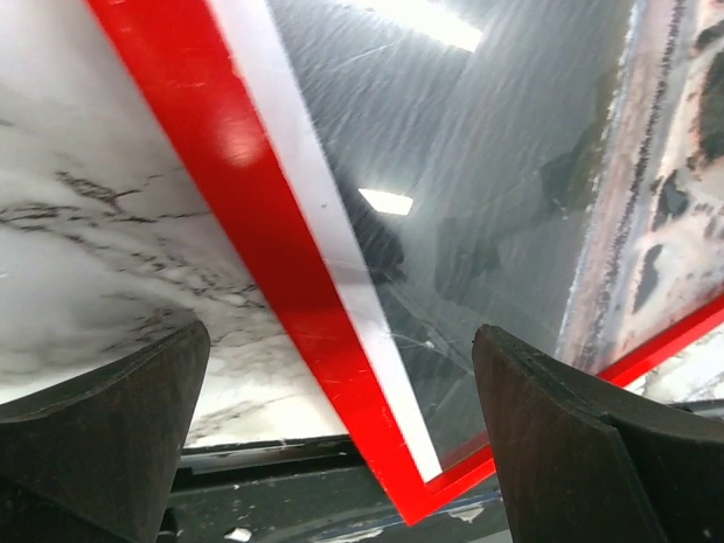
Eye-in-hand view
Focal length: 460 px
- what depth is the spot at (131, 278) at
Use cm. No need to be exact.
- Around 13 cm.
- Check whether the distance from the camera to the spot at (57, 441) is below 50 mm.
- Nope.
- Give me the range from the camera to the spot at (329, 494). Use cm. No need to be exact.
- Around 25 cm.
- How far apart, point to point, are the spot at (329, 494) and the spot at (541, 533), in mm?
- Around 175 mm.
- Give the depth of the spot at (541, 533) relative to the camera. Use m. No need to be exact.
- Around 0.09 m.
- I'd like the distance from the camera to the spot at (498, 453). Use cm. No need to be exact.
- Around 12 cm.
